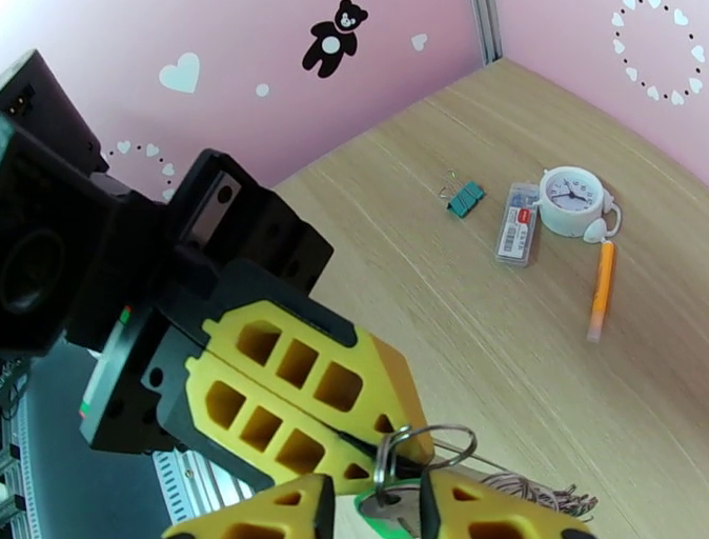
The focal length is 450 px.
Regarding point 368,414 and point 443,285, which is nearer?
point 368,414

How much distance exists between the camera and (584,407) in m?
0.39

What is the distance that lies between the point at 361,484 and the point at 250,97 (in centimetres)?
71.9

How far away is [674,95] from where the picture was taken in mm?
460

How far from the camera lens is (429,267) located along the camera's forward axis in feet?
1.81

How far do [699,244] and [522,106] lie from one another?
15.02 inches

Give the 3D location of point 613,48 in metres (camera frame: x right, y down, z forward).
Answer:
(0.398, -0.344, 0.525)

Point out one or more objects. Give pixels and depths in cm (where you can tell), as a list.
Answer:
- green-tagged key (391, 517): 10.3 cm
- teal clip (465, 196): 58.8 cm
- white clock (572, 201): 50.2 cm
- orange pencil (602, 287): 44.5 cm
- keyring (430, 443)

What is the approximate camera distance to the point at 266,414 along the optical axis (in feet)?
0.35

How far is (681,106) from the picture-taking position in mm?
461

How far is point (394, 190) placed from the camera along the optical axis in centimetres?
65.2

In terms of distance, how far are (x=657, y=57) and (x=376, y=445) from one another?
0.65 m

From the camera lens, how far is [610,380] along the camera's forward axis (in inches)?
15.54

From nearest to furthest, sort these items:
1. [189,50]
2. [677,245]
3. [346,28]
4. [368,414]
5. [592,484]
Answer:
[368,414], [592,484], [677,245], [189,50], [346,28]

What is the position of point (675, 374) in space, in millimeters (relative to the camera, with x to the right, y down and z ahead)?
(344, 113, 367)

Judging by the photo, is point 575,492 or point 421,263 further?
point 421,263

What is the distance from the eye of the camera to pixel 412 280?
55.0 cm

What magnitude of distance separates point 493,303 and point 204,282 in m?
0.43
